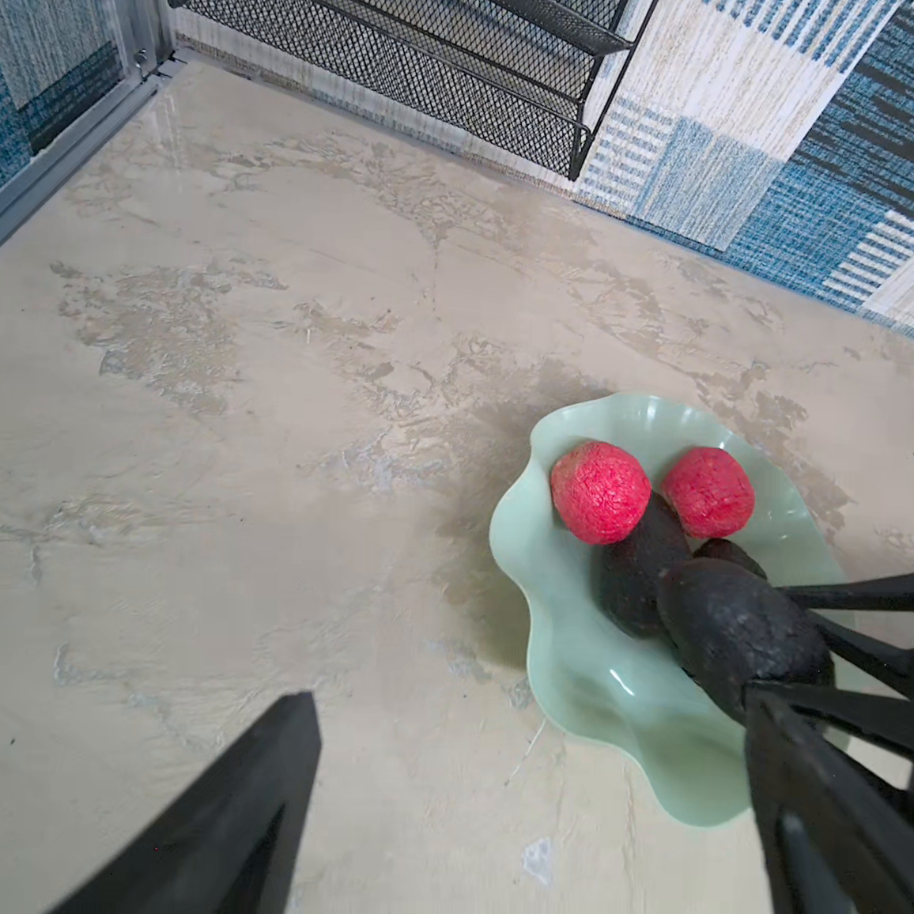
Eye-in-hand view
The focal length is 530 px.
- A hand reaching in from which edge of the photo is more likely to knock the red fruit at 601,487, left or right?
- Right
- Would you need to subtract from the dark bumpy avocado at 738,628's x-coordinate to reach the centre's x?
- Yes
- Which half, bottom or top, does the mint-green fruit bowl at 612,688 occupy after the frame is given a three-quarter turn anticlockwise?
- Bottom
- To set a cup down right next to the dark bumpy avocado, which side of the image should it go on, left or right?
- Right
